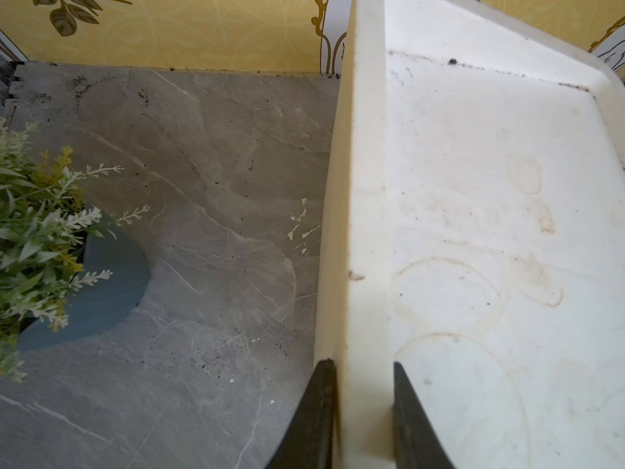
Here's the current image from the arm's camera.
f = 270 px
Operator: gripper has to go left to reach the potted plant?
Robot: Yes.
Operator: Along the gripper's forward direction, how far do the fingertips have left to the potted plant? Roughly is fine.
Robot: 8 cm.
